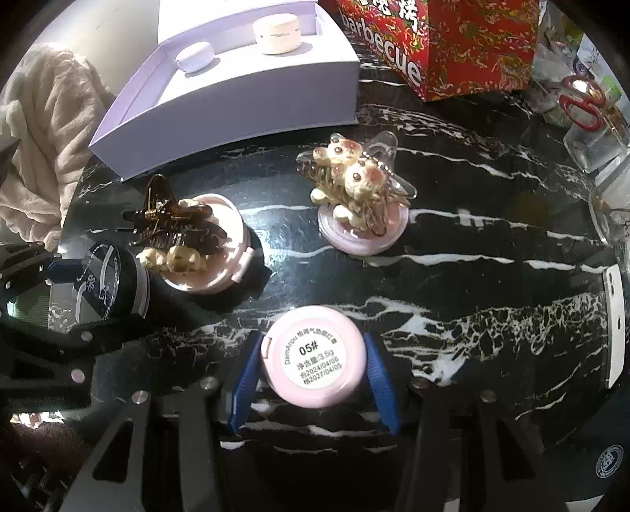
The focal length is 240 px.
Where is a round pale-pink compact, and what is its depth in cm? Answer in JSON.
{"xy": [314, 351], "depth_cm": 10.3}
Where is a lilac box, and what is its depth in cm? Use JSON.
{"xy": [169, 114], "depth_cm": 12.2}
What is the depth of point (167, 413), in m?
0.060
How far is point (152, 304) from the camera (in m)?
0.139
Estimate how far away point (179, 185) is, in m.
0.160
